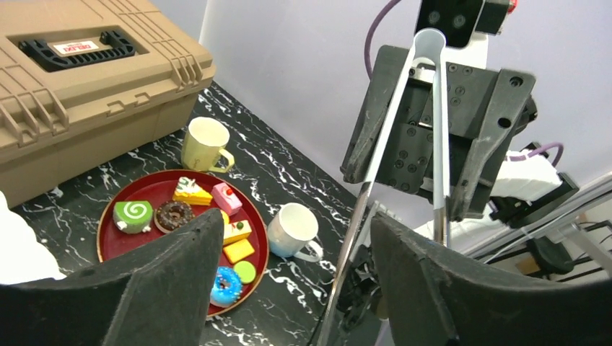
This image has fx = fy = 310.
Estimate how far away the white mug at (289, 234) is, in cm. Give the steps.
Actual size ≈ 10.4 cm
Edge pixels: (268, 239), (317, 229)
Apparent size = √((317 − 268)² + (239 − 229)²) = 50 px
Distance = focal length × actual size / apparent size = 310 × 10.4 / 50 = 64.5 cm
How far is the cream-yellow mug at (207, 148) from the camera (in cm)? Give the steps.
Actual size ≈ 11.2 cm
Edge pixels: (206, 170), (210, 118)
Apparent size = √((210 − 206)² + (170 − 118)²) = 52 px
Distance = focal length × actual size / apparent size = 310 × 11.2 / 52 = 66.8 cm
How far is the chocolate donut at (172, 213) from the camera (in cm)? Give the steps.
Actual size ≈ 6.7 cm
Edge pixels: (155, 223), (189, 205)
Apparent size = √((189 − 155)² + (223 − 205)²) = 38 px
Distance = focal length × actual size / apparent size = 310 × 6.7 / 38 = 54.7 cm
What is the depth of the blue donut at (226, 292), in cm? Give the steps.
Actual size ≈ 6.6 cm
Edge pixels: (222, 307), (232, 269)
Apparent size = √((232 − 222)² + (307 − 269)²) = 39 px
Distance = focal length × actual size / apparent size = 310 × 6.6 / 39 = 52.5 cm
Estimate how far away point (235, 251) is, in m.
0.609
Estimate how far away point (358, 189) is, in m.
0.923
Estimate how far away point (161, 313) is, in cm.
8.3
